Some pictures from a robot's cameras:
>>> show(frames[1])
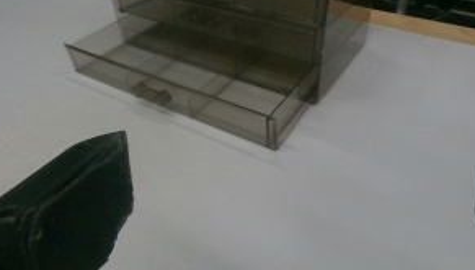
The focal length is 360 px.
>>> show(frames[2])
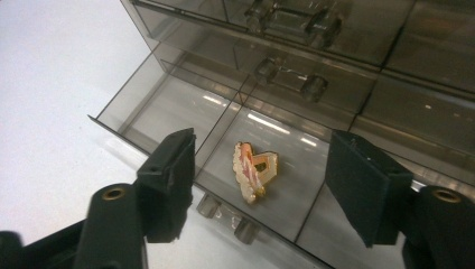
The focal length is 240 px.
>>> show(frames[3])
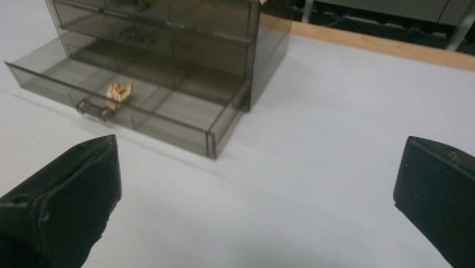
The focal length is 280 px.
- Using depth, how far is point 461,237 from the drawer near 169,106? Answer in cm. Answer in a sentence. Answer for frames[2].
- The distance is about 17.7cm.
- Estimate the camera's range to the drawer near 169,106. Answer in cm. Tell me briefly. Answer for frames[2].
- Roughly 19.0cm from the viewpoint.
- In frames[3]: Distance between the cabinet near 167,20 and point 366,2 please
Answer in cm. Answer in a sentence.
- That's roughly 157.8cm.
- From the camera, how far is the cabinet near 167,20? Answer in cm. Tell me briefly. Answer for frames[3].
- Close to 24.1cm.
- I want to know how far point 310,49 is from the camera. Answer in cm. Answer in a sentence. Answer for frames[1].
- That's 27.2cm.
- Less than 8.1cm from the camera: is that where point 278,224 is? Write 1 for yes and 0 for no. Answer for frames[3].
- 0
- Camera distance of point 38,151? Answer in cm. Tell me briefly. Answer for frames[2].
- Looks like 19.4cm.
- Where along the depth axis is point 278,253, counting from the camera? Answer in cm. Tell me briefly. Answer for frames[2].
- 13.2cm from the camera.
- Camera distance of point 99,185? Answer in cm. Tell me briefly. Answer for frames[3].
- Maybe 7.2cm.
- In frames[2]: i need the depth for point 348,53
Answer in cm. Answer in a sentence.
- The camera is 9.5cm from point 348,53.
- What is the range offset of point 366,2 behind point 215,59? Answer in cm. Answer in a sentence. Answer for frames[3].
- That's about 124.9cm.
